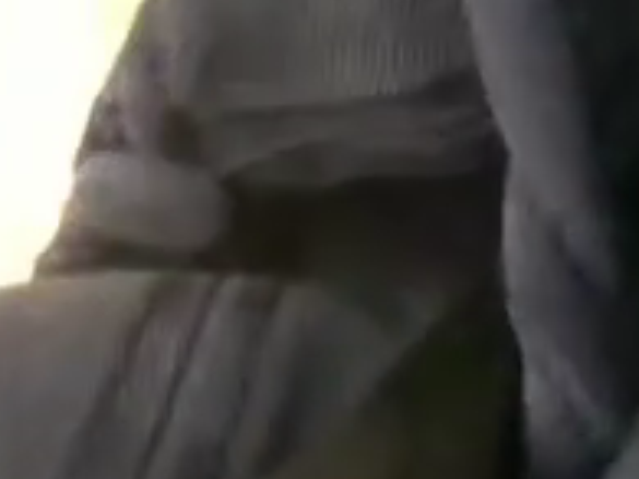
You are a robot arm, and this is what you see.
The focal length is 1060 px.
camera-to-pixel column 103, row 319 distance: 4.8 inches
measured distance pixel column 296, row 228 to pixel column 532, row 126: 1.7 inches
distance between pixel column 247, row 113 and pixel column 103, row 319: 1.1 inches
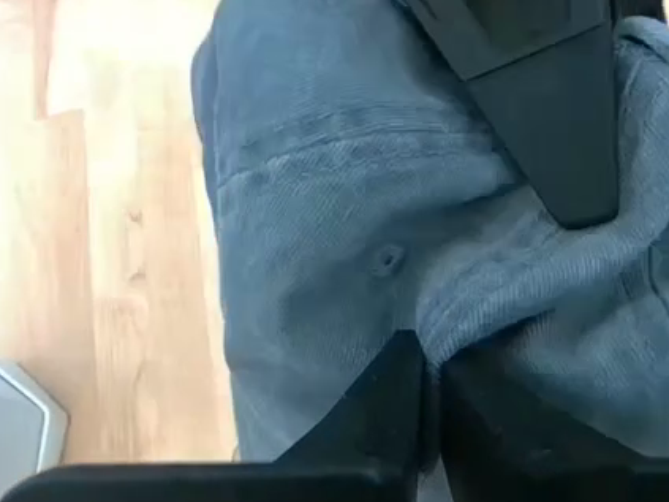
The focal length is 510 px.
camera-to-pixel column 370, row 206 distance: 4.1 inches
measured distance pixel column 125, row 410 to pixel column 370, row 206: 14.6 inches
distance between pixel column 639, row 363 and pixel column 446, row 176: 2.0 inches
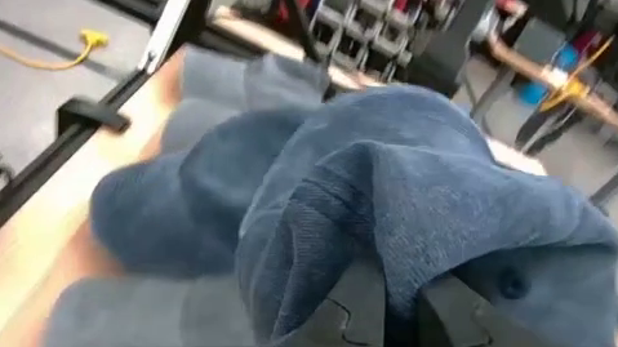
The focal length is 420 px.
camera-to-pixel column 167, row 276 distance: 11.5 inches
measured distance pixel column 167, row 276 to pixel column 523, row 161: 31.2 inches
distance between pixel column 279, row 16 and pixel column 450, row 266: 108.3 inches
